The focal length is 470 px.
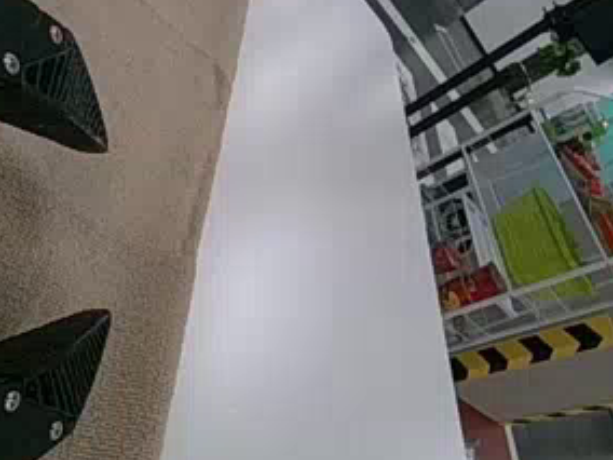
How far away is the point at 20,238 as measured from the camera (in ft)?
0.672

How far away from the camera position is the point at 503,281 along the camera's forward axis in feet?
5.412

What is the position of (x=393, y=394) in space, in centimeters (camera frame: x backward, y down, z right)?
(-40.6, 14.1, 7.4)

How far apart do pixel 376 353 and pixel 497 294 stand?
1377 mm

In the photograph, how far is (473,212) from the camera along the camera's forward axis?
7.331ft

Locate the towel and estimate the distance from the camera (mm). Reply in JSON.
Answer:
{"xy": [147, 188], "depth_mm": 280}

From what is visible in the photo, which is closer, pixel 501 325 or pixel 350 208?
pixel 350 208

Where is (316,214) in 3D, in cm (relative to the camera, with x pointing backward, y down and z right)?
(-43.6, -1.4, 0.8)

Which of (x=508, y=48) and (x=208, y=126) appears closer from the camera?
(x=208, y=126)

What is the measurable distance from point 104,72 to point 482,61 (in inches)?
82.81

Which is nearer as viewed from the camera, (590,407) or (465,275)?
(465,275)

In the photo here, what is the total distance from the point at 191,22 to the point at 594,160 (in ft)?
5.593

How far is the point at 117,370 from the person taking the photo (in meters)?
0.219

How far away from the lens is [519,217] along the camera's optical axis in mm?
1657

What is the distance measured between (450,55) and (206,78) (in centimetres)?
811.3

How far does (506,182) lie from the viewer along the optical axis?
2089 millimetres

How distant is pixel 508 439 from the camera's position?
2.777 metres

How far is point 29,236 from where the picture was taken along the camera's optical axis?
209 mm
